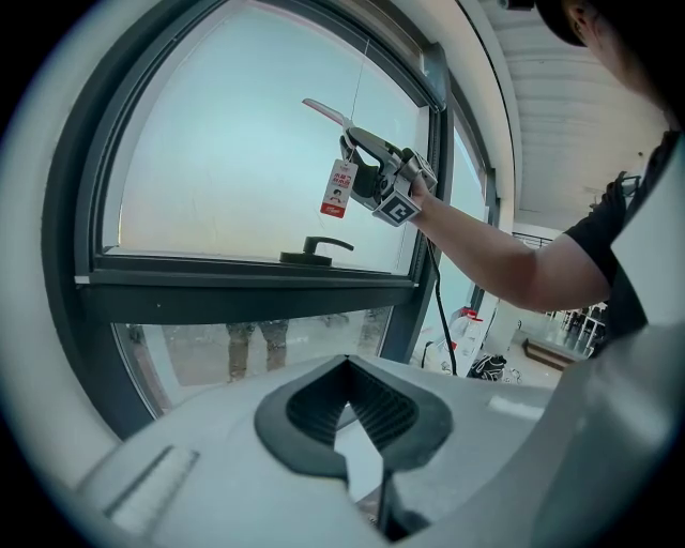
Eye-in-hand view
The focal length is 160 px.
Depth to the spot at 301,326, please.
Approx. 438 millimetres
How far is the spot at 225,161 from where the picture was taken?
Approx. 222 millimetres
i need the depth for the spot at 202,219
Approx. 225 millimetres
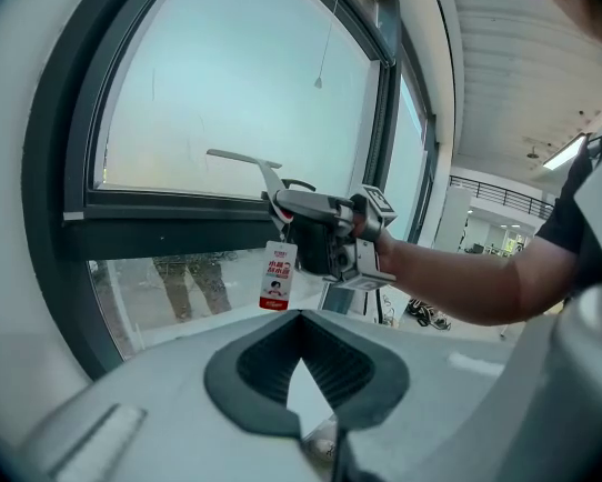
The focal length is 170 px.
Depth to the spot at 220,239, please.
Approx. 301 millimetres
How far is the spot at 352,173 from where the picture was taken?
Approx. 661 millimetres
i need the depth for the spot at 423,288
Approx. 217 millimetres
